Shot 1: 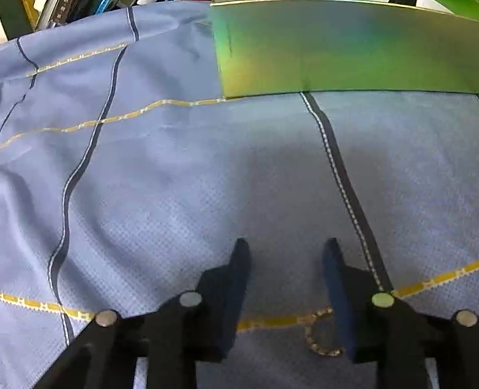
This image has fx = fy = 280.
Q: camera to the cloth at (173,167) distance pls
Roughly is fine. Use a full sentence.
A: The camera sees the cloth at (173,167) at a depth of 167 millimetres.
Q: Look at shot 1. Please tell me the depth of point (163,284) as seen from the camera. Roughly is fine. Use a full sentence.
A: Point (163,284) has a depth from the camera of 127 millimetres.
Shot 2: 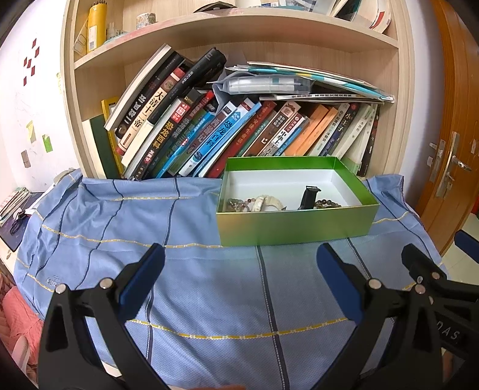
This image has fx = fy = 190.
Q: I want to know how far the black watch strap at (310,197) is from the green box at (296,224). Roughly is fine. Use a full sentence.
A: The green box at (296,224) lies at a distance from the black watch strap at (310,197) of about 66 millimetres.
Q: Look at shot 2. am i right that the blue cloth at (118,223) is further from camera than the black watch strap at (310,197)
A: yes
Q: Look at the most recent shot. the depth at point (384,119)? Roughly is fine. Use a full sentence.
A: The estimated depth of point (384,119) from the camera is 343 millimetres.
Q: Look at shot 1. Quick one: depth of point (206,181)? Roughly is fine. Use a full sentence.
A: Seen from the camera, point (206,181) lies at a depth of 158 millimetres.
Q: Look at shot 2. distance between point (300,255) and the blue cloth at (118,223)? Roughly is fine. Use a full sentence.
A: The real-world distance between point (300,255) and the blue cloth at (118,223) is approximately 380 millimetres.
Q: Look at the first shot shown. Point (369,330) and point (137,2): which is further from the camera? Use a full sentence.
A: Checking point (369,330) against point (137,2), the farther from the camera turns out to be point (137,2).
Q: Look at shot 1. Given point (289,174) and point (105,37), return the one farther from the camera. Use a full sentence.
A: Checking point (289,174) against point (105,37), the farther from the camera turns out to be point (105,37).
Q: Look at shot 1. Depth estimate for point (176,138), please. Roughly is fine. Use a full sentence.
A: The scene depth at point (176,138) is 182 millimetres.
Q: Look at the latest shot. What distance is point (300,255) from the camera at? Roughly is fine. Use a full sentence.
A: The depth of point (300,255) is 279 millimetres.
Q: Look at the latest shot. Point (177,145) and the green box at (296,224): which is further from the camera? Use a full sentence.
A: Between point (177,145) and the green box at (296,224), the object deeper in the scene is point (177,145).
